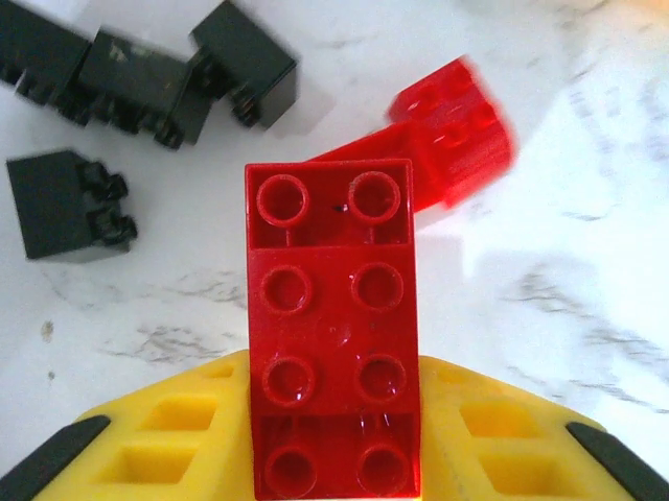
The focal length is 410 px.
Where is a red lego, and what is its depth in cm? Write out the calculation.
Location: (332, 331)
Edges: (248, 331), (416, 328)
Span in pixels = √((416 − 248)² + (331 − 328)²) = 168 px
Physical span ≈ 3.0 cm
Distance = focal length × physical span / span in pixels = 410 × 3.0 / 168 = 7.3 cm
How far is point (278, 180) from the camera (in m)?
0.07
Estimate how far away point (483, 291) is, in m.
0.17
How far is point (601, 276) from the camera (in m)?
0.17
